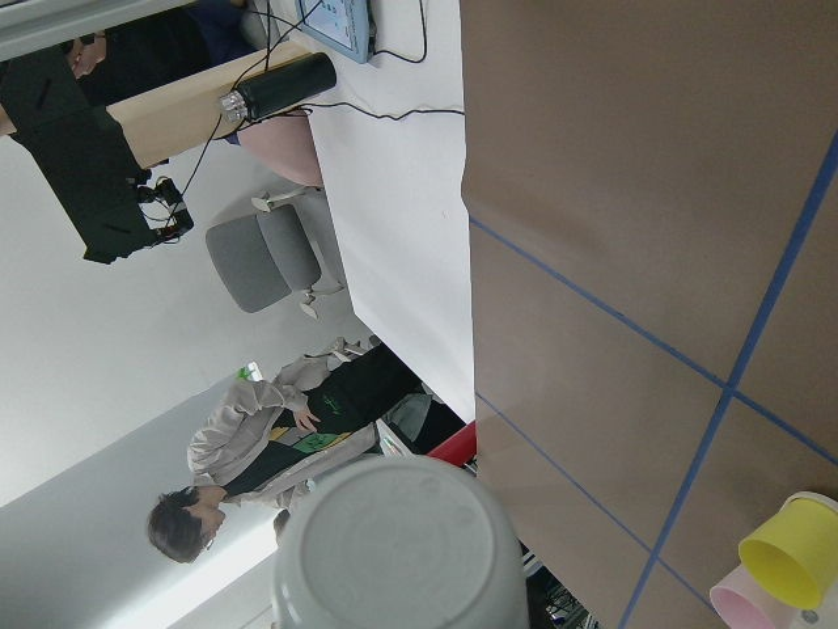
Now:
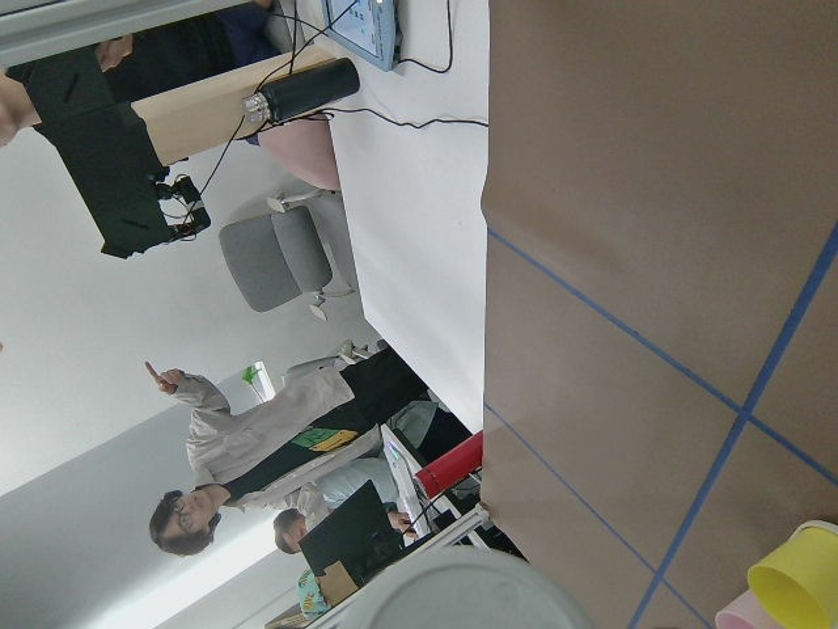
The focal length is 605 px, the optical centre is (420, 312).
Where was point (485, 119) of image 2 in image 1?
[461, 108]
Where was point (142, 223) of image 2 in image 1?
[123, 227]
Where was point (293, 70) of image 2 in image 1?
[269, 66]
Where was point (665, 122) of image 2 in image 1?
[637, 102]
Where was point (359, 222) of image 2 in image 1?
[343, 217]
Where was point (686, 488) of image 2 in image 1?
[676, 466]
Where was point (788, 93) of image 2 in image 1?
[756, 67]
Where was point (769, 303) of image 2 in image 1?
[747, 278]
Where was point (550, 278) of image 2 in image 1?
[533, 264]
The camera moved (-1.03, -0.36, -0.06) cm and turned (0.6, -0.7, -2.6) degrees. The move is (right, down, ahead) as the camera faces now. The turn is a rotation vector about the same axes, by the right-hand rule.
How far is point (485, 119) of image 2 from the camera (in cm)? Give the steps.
In image 1: (461, 108)
Lens distortion: small
Corrected for the turn = (461, 108) rotated by (-0.6, 0.7, 2.6) degrees = (477, 117)
Parallax in x = 477 - 485 = -8 px, too small to triangulate
Estimated depth: about 91.7 cm
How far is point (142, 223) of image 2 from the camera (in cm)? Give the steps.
In image 1: (123, 227)
Lens distortion: small
Corrected for the turn = (123, 227) rotated by (-0.6, 0.7, 2.6) degrees = (137, 221)
Parallax in x = 137 - 142 = -5 px, too small to triangulate
Estimated depth: about 119.3 cm
